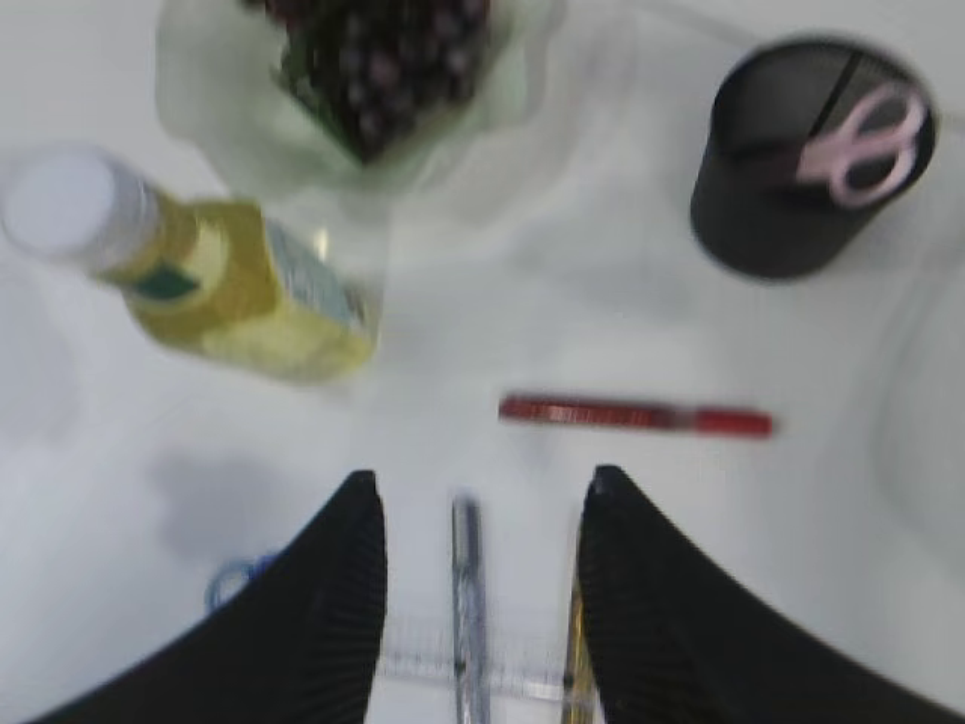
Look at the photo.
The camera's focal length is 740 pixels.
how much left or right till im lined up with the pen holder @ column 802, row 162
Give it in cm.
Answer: Right by 14.6 cm
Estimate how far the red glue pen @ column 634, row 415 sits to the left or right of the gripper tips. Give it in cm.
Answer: Right by 8.0 cm
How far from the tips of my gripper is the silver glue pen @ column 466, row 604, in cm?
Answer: 25.5 cm
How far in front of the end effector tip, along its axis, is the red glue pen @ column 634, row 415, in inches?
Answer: 8.4 in
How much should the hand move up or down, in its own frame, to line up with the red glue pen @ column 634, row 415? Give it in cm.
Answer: Down by 11.4 cm
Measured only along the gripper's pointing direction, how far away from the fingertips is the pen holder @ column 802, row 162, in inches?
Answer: 8.8 in
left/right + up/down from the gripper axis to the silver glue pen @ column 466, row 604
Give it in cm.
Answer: Left by 0.3 cm, then down by 19.0 cm
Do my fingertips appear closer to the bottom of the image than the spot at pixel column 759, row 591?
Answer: No
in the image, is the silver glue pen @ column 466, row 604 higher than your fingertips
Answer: No
